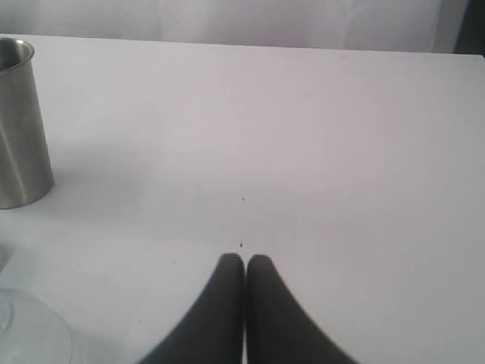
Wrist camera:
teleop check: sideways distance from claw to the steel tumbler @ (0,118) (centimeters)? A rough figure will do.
17 to the left
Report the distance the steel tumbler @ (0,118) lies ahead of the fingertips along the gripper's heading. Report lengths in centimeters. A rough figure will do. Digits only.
23
